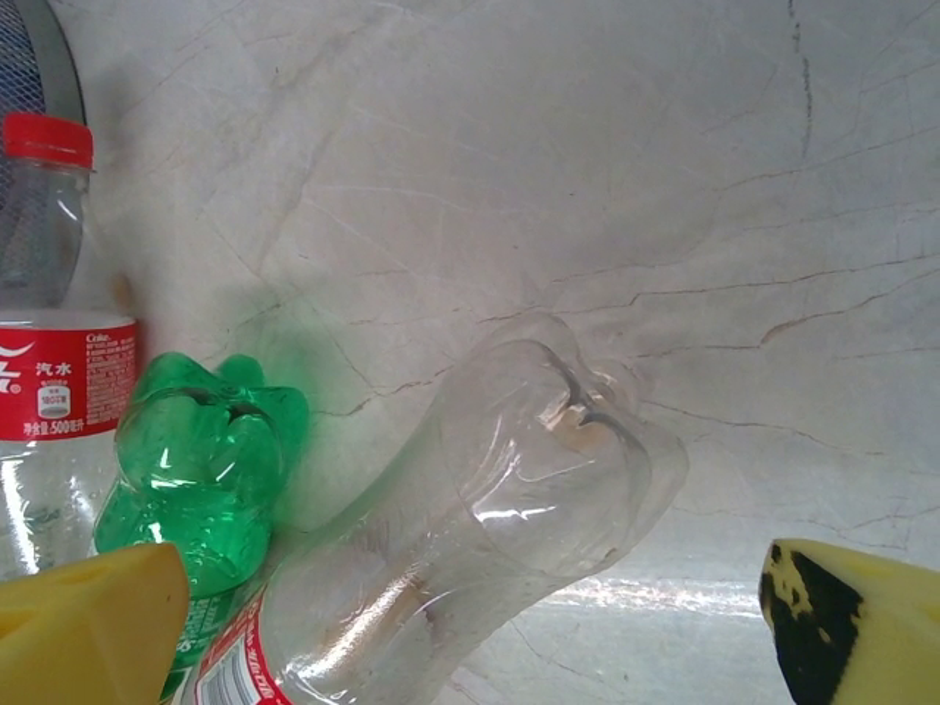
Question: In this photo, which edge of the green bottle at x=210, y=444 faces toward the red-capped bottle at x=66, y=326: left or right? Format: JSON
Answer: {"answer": "left"}

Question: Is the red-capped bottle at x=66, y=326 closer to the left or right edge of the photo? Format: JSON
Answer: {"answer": "left"}

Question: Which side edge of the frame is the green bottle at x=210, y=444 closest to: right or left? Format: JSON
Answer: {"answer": "left"}

